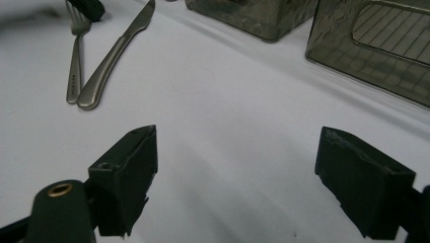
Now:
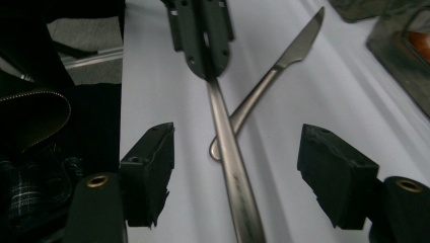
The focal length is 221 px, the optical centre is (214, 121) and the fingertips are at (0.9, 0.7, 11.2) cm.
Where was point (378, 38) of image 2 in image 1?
[193, 1]
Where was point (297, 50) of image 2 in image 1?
[140, 23]
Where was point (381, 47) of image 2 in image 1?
[197, 5]
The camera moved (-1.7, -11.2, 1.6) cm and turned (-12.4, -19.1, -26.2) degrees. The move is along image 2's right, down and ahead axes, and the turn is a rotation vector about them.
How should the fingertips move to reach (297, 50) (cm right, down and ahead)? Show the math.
Match in image 1: (140, 23)
Lens distortion: small
With the camera's turn undone = (140, 23) rotated by (12.4, 19.1, 26.2) degrees = (277, -46)
Parallax in y = -46 − 50 = -96 px
Pixels from centre = -46 − 121 = -167 px
Depth = (focal length × move down − pixels from centre × move ahead) ÷ parallax = (221 × (-11.2) − (-167) × 1.6) ÷ (-96) = (-2475.2 − (-267.2)) ÷ (-96) = -2208 ÷ (-96) = 23.0 cm
Right of the camera = (x − centre x) × depth ÷ focal length = (297 − 214) × 23.0 ÷ 221 = 8.6 cm
Down from the camera = (y − centre y) × depth ÷ focal length = (50 − 121) × 23.0 ÷ 221 = -7.4 cm
Offset = (right, down, depth) − fingertips = (8.6, -7.4, 23.0) − (0.9, 0.7, 11.2) = (7.7, -8.1, 11.8) cm
Would closing now pinch that exact spot? no
